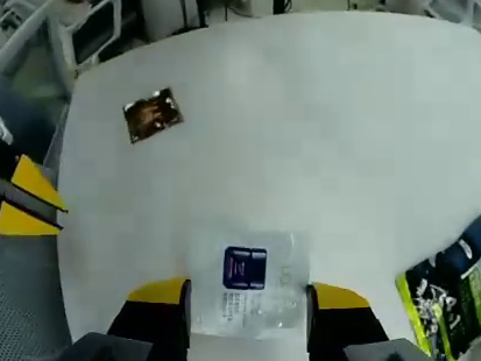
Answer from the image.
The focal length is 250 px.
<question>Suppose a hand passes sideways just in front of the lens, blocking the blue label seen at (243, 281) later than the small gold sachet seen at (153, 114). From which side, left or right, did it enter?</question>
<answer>left</answer>
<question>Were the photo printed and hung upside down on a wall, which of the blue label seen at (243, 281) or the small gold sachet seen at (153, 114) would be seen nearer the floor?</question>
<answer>the small gold sachet</answer>
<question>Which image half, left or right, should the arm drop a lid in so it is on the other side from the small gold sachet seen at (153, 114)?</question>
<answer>right</answer>
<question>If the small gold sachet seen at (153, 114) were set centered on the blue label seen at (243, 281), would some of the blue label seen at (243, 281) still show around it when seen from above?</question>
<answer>no</answer>
